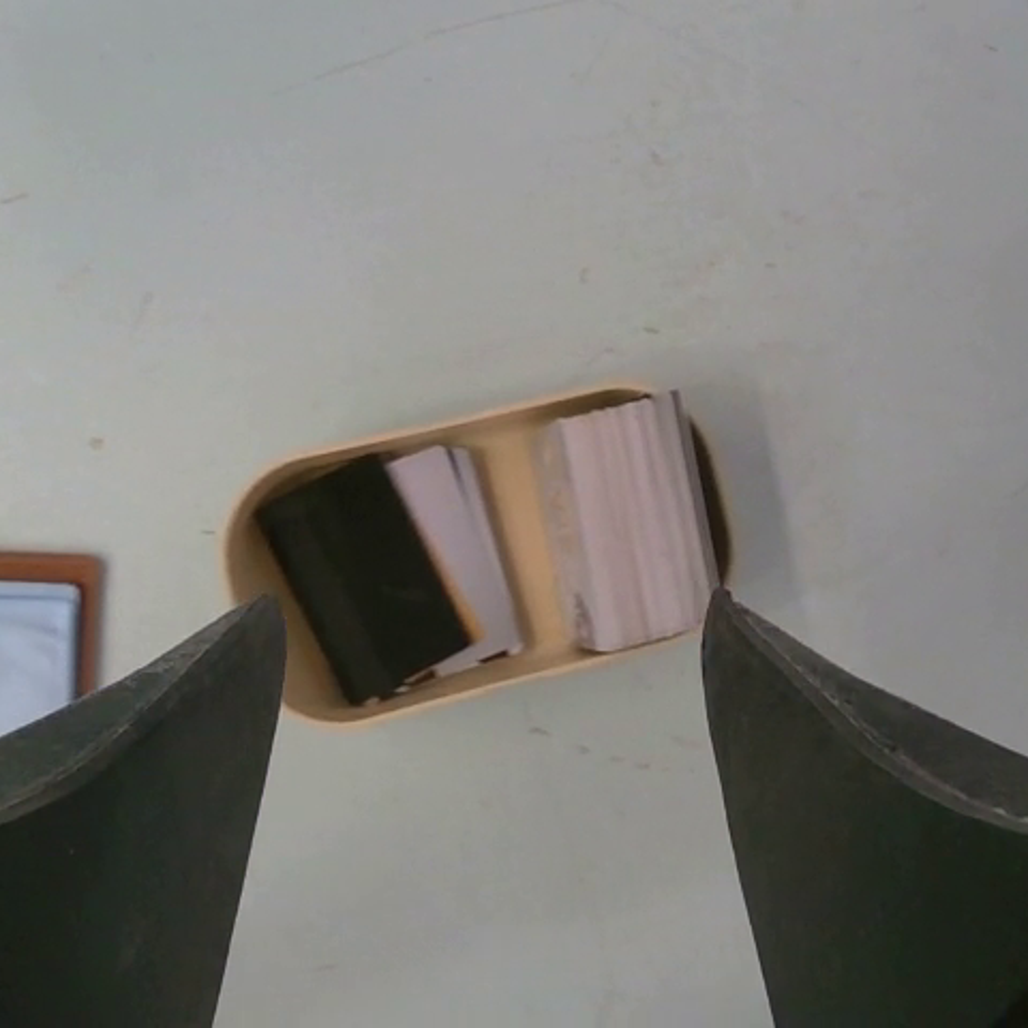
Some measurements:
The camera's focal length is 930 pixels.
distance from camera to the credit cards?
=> Close to 33.3 cm.
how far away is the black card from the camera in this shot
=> Somewhere near 36.1 cm.
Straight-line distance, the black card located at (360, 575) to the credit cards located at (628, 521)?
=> That's roughly 10.6 cm.
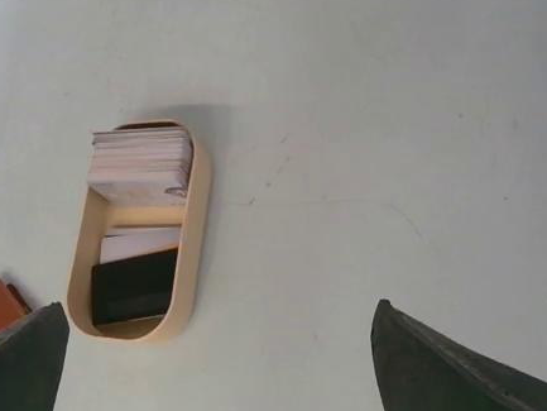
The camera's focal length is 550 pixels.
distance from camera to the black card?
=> Close to 45.8 cm.
